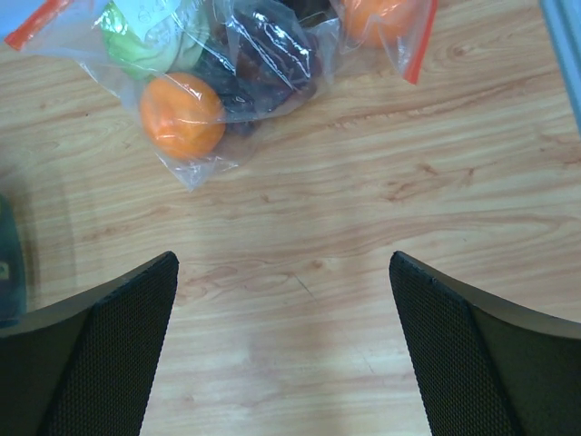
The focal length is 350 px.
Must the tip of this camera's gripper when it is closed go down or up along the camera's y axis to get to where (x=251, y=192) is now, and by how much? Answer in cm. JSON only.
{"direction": "up", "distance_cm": 4.5}

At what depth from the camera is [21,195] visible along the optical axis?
0.40 m

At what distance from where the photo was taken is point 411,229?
335 mm

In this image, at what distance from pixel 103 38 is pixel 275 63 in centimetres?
16.8

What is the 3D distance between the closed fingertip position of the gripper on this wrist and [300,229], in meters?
0.20

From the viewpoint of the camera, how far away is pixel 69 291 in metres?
0.38

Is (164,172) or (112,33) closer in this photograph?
(112,33)

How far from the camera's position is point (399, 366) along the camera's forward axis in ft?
1.05

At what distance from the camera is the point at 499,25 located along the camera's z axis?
0.35m

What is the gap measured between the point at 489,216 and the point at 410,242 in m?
0.08

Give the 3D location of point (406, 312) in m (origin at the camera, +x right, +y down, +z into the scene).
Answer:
(0.045, 0.036, 0.133)

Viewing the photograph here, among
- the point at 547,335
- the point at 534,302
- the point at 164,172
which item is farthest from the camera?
the point at 164,172

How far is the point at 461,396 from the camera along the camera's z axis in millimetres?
91

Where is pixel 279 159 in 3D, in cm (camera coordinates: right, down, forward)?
(-0.7, -5.8, 36.1)

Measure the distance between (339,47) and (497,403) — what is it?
1.021 ft

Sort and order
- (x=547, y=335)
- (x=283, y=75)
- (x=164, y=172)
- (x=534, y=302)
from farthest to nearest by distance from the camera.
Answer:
(x=164, y=172) > (x=534, y=302) > (x=283, y=75) > (x=547, y=335)

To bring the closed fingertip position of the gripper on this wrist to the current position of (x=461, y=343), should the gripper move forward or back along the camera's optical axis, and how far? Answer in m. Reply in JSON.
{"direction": "back", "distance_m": 0.059}

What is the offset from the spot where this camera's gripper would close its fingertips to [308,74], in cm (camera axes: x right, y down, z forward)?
(1.9, -13.8, 14.2)

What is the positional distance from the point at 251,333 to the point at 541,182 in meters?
0.31

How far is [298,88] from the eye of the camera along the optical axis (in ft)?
0.97

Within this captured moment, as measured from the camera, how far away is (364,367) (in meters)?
0.32

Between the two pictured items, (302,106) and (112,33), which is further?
(302,106)

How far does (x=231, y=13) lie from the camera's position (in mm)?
278

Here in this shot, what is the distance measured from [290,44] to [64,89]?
29.4 cm

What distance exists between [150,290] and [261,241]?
0.765 ft

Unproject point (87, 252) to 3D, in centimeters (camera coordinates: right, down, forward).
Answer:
(-21.5, 3.9, 37.8)

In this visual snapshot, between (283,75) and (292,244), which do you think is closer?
(283,75)
